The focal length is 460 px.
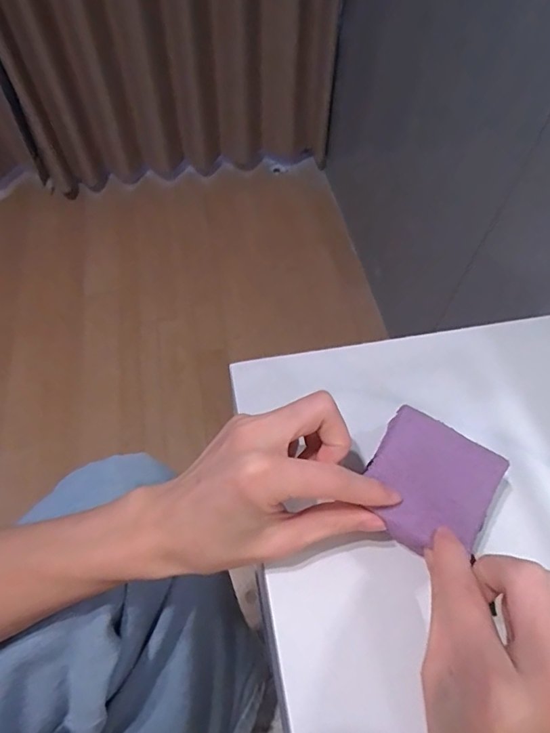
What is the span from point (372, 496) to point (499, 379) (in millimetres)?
156

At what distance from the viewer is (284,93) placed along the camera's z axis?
1442 millimetres

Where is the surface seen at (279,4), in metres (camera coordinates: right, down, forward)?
(0.012, -0.965, 1.228)

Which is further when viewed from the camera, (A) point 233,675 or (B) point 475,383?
(A) point 233,675

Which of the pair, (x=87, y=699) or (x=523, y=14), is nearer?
(x=87, y=699)

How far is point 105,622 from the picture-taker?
0.945ft

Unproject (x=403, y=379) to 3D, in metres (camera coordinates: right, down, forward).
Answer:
(0.091, 0.009, 0.328)

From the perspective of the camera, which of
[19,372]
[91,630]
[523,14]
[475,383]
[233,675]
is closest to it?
[91,630]

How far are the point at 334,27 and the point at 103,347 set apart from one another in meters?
1.153

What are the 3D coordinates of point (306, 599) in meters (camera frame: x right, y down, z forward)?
(0.017, 0.129, 0.255)

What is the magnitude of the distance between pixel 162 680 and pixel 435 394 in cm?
29.9

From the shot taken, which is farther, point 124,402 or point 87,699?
point 124,402

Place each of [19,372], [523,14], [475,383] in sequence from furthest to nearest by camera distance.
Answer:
[19,372], [523,14], [475,383]

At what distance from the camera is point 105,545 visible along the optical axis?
254 millimetres

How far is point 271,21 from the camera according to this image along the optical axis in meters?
1.250

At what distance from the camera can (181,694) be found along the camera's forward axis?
14.23 inches

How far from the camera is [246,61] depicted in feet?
4.405

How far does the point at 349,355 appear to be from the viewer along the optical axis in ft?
1.104

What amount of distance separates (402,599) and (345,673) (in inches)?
1.89

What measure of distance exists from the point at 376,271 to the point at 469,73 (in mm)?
626

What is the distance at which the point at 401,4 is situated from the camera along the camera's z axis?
1.257 meters

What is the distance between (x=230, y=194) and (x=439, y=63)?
0.745m

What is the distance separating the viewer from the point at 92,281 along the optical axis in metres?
1.464
